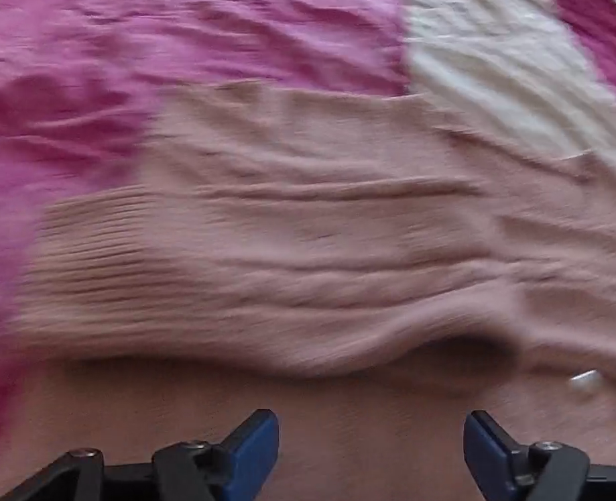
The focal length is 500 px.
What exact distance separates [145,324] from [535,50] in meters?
0.575

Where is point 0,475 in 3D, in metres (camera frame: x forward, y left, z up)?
(0.129, 0.103, -0.068)

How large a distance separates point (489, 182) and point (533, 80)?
0.736 feet

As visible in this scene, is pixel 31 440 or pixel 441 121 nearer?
pixel 31 440

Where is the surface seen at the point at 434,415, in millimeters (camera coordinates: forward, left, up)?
(184, -49, -64)

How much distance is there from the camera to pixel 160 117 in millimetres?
271

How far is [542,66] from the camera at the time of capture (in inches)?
19.79

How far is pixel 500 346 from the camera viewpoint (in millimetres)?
198

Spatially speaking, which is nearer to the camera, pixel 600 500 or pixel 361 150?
pixel 600 500

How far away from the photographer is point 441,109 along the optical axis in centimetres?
35.3

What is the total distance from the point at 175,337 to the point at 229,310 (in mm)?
24

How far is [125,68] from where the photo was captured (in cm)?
32.6

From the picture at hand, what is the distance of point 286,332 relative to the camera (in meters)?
0.188

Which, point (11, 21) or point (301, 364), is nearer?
point (301, 364)

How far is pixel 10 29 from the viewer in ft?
1.193

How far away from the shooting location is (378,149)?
1.009ft

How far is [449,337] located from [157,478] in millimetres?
141
